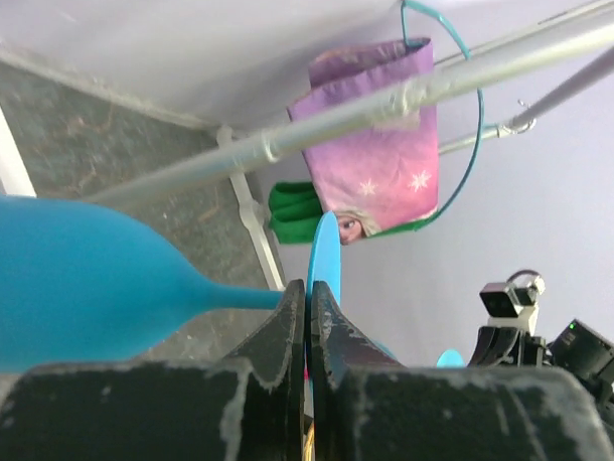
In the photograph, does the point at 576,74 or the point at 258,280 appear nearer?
the point at 576,74

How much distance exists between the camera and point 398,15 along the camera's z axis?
0.54 metres

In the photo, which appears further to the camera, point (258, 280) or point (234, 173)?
point (258, 280)

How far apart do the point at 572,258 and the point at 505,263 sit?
4.76 inches

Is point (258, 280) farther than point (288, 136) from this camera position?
Yes

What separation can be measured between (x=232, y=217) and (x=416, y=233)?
1.286 ft

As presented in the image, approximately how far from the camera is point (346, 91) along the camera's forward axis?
551mm

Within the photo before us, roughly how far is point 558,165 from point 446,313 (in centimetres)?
37.1

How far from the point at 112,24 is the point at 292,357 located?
0.44m

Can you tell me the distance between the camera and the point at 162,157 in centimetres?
60.4

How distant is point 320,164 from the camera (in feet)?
1.98

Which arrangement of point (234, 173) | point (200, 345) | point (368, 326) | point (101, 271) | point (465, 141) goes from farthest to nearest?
1. point (368, 326)
2. point (465, 141)
3. point (200, 345)
4. point (234, 173)
5. point (101, 271)

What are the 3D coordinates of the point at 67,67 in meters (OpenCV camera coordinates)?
(-0.269, -0.183, 0.444)

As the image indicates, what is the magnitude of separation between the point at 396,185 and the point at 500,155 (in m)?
0.29

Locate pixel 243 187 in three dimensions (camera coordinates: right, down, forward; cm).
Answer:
(-12.9, -8.6, 79.8)

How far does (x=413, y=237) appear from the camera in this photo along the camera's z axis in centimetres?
85.0

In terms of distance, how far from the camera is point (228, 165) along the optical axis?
296 millimetres

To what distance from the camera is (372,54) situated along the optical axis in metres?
0.55

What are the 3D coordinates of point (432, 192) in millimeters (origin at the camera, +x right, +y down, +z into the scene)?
(221, -67, 689)

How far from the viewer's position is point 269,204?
736 mm

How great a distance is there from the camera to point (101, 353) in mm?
150

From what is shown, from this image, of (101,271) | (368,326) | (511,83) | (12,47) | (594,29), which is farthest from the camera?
(368,326)

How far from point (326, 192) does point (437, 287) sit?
36.7 centimetres
